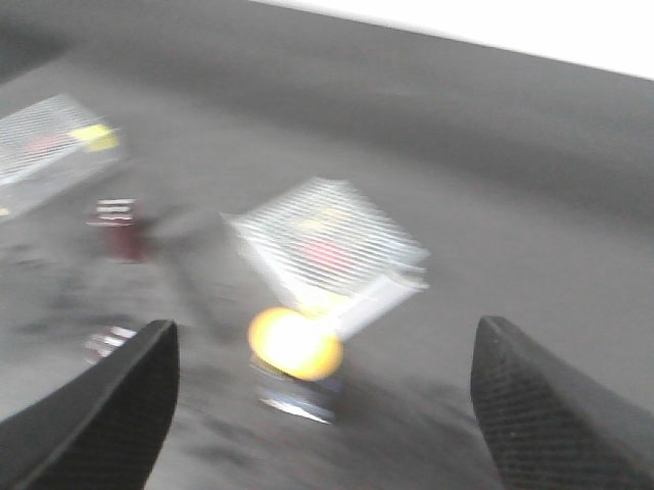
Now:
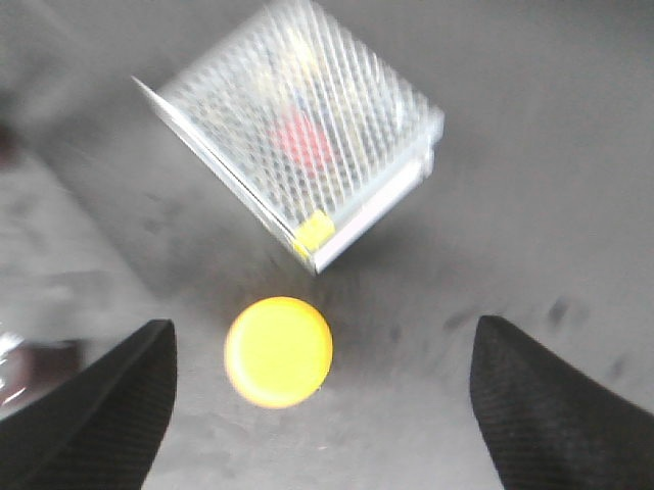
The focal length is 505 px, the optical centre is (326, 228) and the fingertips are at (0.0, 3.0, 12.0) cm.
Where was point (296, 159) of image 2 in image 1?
[321, 263]
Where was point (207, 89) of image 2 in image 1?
[266, 221]
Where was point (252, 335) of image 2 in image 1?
[276, 332]
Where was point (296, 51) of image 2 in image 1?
[327, 206]
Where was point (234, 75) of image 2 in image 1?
[284, 215]
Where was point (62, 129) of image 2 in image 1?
[181, 242]
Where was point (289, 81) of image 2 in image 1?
[320, 222]
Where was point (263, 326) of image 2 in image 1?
[285, 328]
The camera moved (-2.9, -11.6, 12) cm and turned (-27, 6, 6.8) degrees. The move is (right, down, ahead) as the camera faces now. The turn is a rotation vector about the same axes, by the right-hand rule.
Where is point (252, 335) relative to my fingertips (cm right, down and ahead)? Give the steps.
In image 1: (276, 332)
Lens distortion: small
Without the rotation = (276, 332) rotated by (27, -6, -6.8) degrees = (218, 98)
Parallax in y = 98 - 335 = -237 px
Pixels from centre = 98 - 228 = -130 px
Depth = (focal length · move down - pixels from centre · move ahead) / parallax = (505 · (-11.6) - (-130) · 12) / (-237) = (-5858 - (-1560)) / (-237) = -4298 / (-237) = 18.1 cm
Right of the camera = (x - centre x) · depth / focal length = (252 - 326) · 18.1 / 505 = -2.7 cm
Down from the camera = (y - centre y) · depth / focal length = (335 - 228) · 18.1 / 505 = 3.8 cm
From the fingertips = (right, down, depth) - fingertips = (-2.7, 3.8, 18.1) - (0.0, 3.0, 12.0) = (-2.7, 0.8, 6.1) cm
Between the fingers? no
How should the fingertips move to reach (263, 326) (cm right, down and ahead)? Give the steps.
In image 1: (285, 328)
Lens distortion: small
Without the rotation = (285, 328) rotated by (27, -6, -6.8) degrees = (227, 93)
Parallax in y = 93 - 326 = -233 px
Pixels from centre = 93 - 228 = -135 px
Depth = (focal length · move down - pixels from centre · move ahead) / parallax = (505 · (-11.6) - (-135) · 12) / (-233) = (-5858 - (-1620)) / (-233) = -4238 / (-233) = 18.2 cm
Right of the camera = (x - centre x) · depth / focal length = (263 - 326) · 18.2 / 505 = -2.3 cm
Down from the camera = (y - centre y) · depth / focal length = (326 - 228) · 18.2 / 505 = 3.5 cm
From the fingertips = (right, down, depth) - fingertips = (-2.3, 3.5, 18.2) - (0.0, 3.0, 12.0) = (-2.3, 0.5, 6.2) cm
Between the fingers? no
